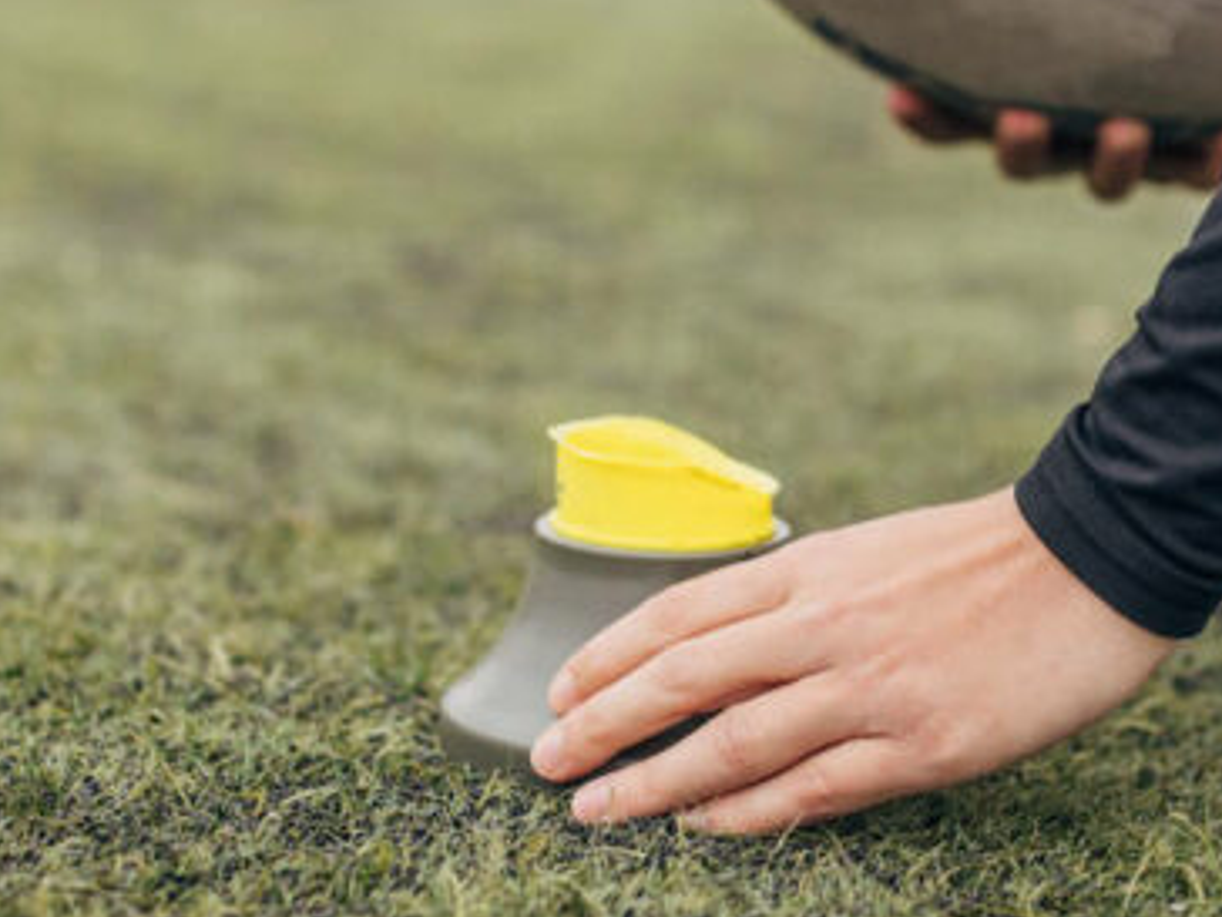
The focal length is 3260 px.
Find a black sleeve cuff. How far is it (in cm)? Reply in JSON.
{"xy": [1106, 545], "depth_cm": 87.1}
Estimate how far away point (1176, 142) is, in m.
1.222
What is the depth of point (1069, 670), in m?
0.882
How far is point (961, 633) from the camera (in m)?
0.886
